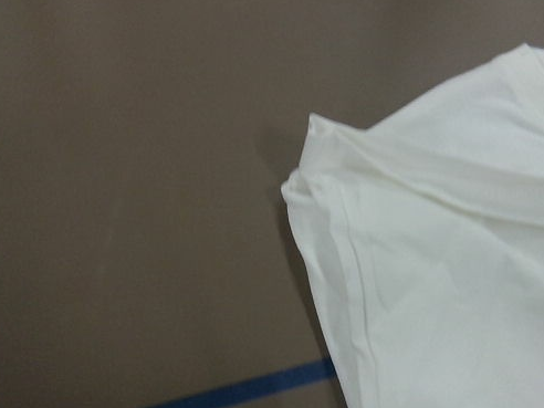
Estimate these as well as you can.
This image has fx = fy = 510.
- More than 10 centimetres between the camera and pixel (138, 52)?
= yes
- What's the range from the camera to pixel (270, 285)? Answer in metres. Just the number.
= 0.271
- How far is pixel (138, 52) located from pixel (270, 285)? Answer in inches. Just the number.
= 7.1
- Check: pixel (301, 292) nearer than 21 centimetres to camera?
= no
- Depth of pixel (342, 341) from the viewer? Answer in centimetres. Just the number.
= 25.4
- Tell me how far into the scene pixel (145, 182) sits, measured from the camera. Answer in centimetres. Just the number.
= 30.1
